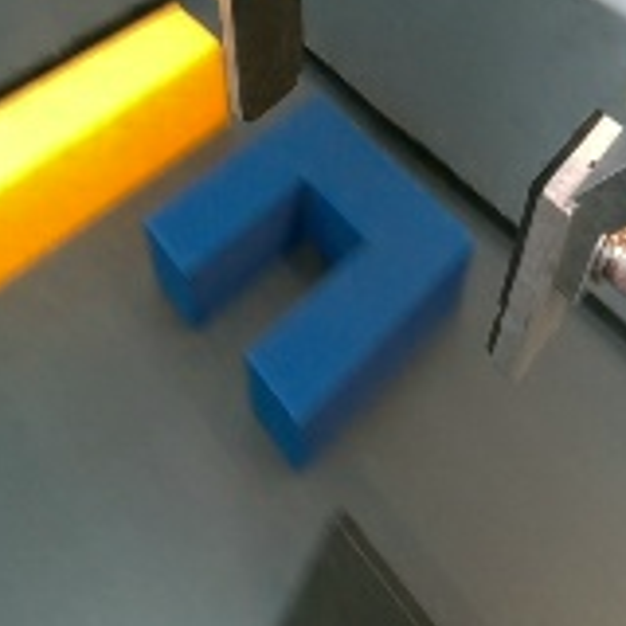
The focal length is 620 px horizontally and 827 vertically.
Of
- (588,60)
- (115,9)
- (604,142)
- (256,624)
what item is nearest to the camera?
(604,142)

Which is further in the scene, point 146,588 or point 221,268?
point 221,268

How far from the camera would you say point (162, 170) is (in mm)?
320

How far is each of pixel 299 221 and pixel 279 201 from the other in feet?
0.061

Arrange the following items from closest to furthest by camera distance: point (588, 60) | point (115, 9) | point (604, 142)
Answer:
1. point (604, 142)
2. point (588, 60)
3. point (115, 9)

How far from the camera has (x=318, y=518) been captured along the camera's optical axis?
0.231 meters

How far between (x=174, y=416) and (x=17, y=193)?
102 millimetres

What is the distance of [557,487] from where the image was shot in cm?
23.6

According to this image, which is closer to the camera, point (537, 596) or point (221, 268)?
point (537, 596)

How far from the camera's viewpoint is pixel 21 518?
23.1cm

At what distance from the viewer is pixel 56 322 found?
10.79 inches

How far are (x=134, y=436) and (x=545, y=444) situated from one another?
16.6 cm

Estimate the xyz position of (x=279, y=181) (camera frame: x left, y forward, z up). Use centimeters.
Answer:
(1.4, 27.3, 4.4)

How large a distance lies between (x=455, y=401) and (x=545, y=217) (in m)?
0.158

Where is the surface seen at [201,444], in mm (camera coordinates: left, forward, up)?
(44, 246, -39)

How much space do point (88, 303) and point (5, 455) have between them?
0.061 metres

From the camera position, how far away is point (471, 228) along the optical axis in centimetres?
30.1

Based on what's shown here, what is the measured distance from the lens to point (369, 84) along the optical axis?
33.7cm

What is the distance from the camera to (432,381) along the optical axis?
0.259 metres

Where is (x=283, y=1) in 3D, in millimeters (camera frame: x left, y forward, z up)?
(7, 154, 58)

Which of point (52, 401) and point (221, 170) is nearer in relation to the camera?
point (52, 401)

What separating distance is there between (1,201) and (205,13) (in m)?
0.171

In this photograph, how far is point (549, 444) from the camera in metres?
0.245
